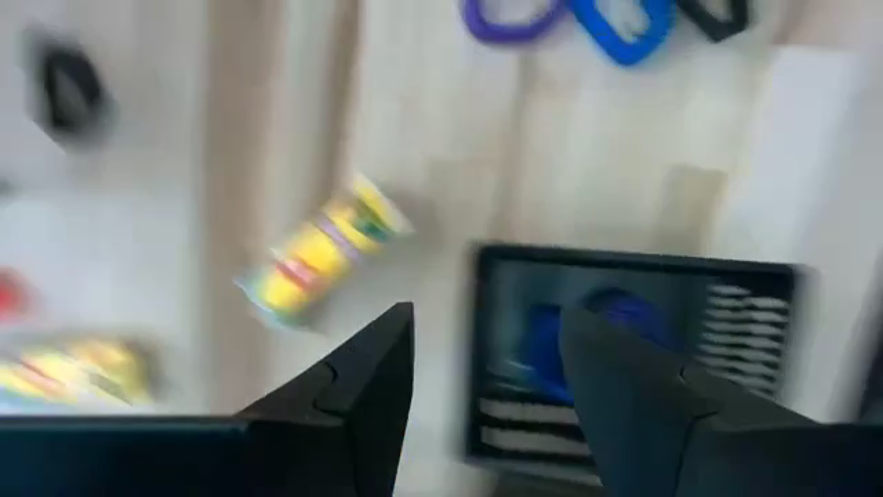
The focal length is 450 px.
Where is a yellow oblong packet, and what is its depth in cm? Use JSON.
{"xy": [360, 221], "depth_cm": 23.8}
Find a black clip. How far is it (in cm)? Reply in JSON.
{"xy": [719, 28], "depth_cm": 22.7}
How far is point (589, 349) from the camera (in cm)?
8.7
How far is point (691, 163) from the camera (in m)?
0.249
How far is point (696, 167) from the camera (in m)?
0.249
